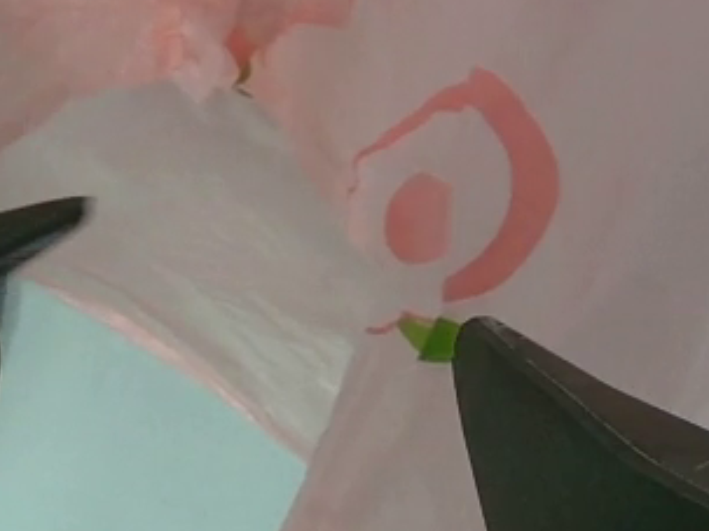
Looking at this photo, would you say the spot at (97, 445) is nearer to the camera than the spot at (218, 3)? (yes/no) No
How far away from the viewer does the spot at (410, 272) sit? 8.4 inches
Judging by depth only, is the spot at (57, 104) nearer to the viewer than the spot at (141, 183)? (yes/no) Yes
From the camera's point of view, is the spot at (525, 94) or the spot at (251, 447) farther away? The spot at (251, 447)
